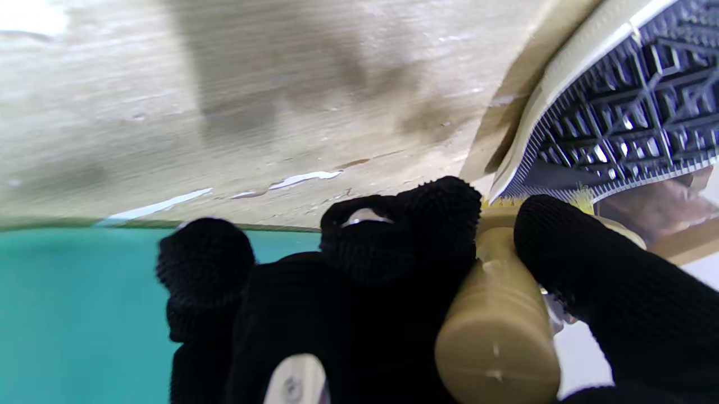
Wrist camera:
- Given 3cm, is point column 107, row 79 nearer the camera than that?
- nope
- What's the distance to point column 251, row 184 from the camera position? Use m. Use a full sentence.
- Measured from the camera, point column 251, row 184 is 0.144m away.
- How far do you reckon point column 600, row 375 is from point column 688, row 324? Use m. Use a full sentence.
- Measured in 3D, the distance from point column 600, row 375 to point column 688, row 324 is 0.584m.
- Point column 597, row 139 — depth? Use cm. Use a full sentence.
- Point column 597, row 139 lies at roughly 14.7cm from the camera.
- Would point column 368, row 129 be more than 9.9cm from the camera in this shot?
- yep
